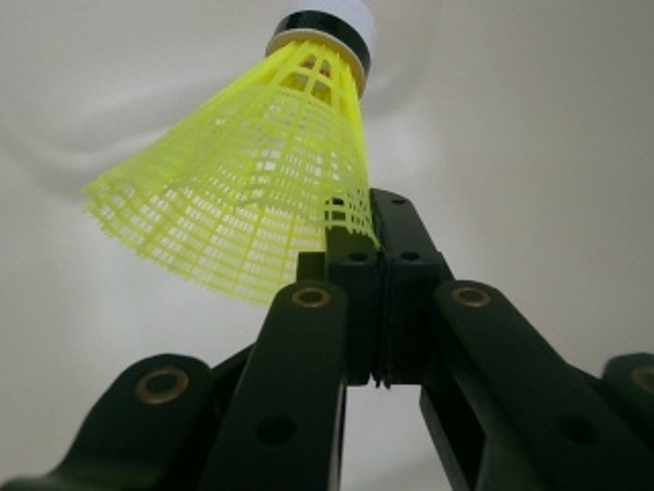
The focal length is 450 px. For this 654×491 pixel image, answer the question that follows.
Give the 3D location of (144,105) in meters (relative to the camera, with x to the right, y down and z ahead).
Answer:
(-0.081, -0.062, 0.198)

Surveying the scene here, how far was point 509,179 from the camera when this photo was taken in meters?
0.219

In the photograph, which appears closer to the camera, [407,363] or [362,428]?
[407,363]

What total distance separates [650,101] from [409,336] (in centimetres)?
23.4

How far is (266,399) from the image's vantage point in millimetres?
56

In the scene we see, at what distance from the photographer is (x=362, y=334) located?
88mm

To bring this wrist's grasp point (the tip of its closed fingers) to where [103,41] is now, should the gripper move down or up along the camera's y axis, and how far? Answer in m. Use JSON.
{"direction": "up", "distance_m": 0.077}

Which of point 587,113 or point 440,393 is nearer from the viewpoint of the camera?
point 440,393

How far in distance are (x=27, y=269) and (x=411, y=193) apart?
0.566 feet

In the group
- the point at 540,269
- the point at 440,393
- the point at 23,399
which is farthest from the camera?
the point at 540,269

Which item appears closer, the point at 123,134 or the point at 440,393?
the point at 440,393

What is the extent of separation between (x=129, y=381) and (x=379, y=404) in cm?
14.9

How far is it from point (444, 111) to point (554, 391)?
0.188 metres

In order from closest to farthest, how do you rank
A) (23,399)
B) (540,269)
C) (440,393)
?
(440,393)
(23,399)
(540,269)

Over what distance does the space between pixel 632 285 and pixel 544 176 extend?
0.225 feet

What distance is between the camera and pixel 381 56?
8.72 inches

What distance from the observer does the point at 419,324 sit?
0.086 metres

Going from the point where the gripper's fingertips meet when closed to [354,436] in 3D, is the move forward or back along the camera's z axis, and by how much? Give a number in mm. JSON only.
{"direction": "forward", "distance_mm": 82}

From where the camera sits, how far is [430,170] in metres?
0.216

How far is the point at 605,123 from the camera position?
0.228 m

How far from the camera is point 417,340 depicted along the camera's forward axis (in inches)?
3.41

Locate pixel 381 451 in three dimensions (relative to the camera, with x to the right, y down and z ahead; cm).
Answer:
(2.3, 8.9, 19.1)

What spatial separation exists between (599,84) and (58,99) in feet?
0.857

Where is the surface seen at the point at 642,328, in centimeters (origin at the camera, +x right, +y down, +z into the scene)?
(15.5, 4.1, 21.3)

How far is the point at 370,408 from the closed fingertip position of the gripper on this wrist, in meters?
0.114

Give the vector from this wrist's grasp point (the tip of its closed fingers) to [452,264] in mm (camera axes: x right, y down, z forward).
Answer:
(53, 14, 102)

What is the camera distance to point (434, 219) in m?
0.212
